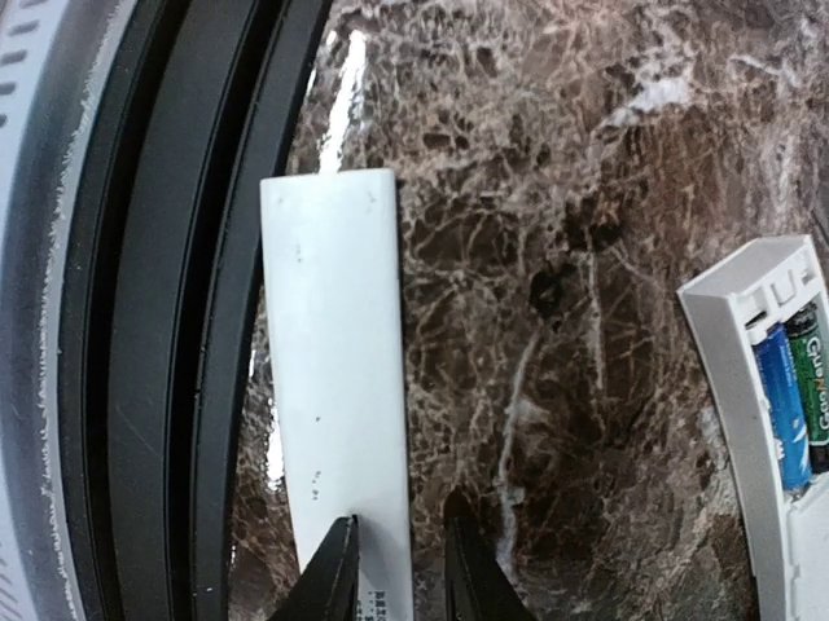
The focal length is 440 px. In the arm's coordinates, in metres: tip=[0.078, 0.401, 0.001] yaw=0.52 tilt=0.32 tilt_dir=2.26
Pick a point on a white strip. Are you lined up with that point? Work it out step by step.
White strip: pixel (329, 225)
Where the gripper would land: (403, 536)
Error right in the image ~ -0.014 m
Error up in the image ~ 0.069 m
Image right, in the arm's axes = (cos(yaw), sin(yaw)) = (cos(0.52), sin(0.52)) = (0.868, 0.497)
Image up, in the arm's axes = (-sin(yaw), cos(yaw)) = (-0.497, 0.868)
Move = error right * image right + error up * image up = -0.014 * (0.868, 0.497) + 0.069 * (-0.497, 0.868) = (-0.046, 0.053) m
Target = tip + move = (0.078, 0.401) + (-0.046, 0.053) = (0.032, 0.454) m
Length of the move = sqrt((-0.046)**2 + 0.053**2) = 0.070 m
Lined up (within 0.02 m)? 0.070 >= 0.02, so no
